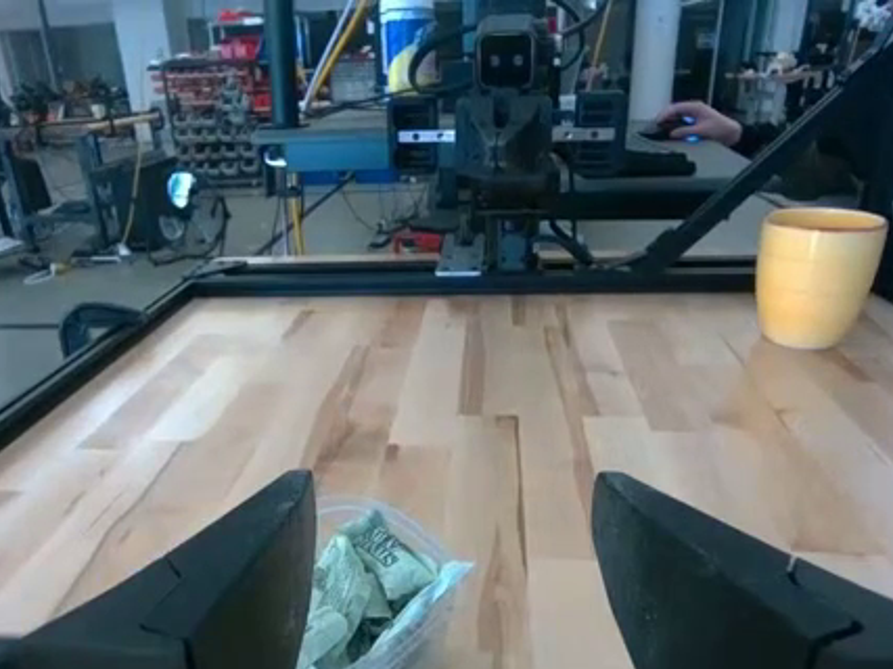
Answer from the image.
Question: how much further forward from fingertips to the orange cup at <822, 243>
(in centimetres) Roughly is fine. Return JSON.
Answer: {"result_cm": 35}

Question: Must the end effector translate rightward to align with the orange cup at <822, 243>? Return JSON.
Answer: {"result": true}

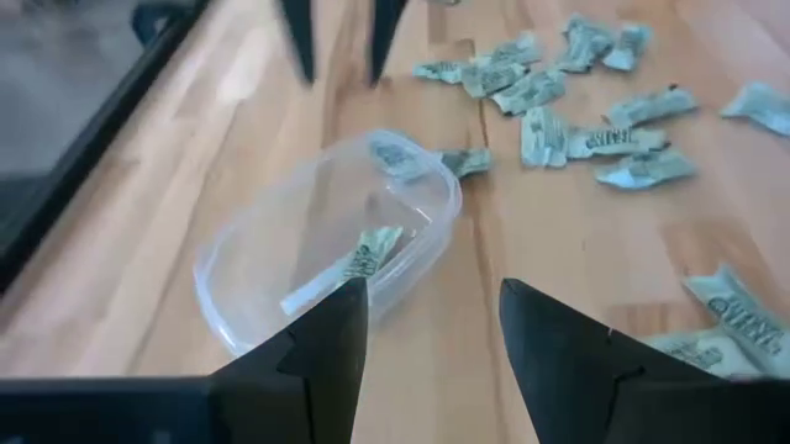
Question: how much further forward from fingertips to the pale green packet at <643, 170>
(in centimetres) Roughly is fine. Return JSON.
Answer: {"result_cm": 14}

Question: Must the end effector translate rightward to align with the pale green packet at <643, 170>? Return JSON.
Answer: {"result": true}

